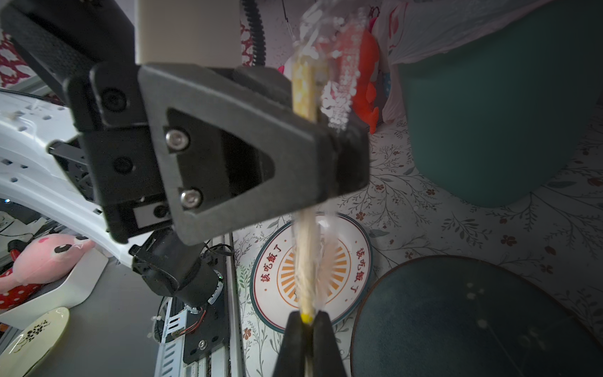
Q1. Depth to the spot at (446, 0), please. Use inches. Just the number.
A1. 9.0

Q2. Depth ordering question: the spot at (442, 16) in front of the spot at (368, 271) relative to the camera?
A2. Yes.

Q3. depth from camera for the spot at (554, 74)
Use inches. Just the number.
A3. 8.8

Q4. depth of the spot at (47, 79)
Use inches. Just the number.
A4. 5.9

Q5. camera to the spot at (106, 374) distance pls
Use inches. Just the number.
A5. 15.3

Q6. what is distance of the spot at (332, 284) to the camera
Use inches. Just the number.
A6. 13.6

